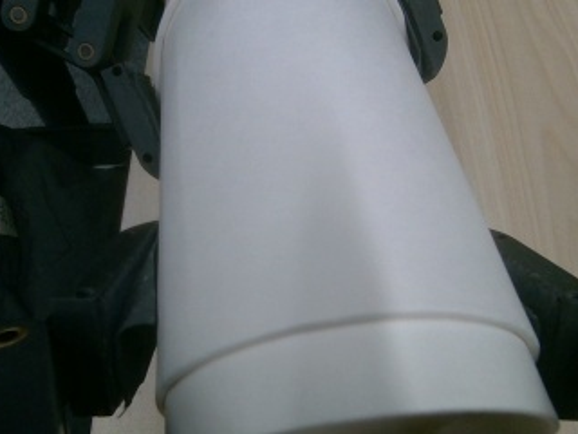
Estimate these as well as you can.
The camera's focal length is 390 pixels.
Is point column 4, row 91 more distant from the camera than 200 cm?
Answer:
No.
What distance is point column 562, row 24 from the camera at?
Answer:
26.3 cm.
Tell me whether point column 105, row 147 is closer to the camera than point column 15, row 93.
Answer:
Yes.
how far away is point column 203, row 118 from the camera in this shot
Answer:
7.2 cm.
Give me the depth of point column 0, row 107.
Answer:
95.6 cm.
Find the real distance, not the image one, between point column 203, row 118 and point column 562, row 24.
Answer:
29.3 cm.
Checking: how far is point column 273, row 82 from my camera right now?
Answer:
7.0 cm.
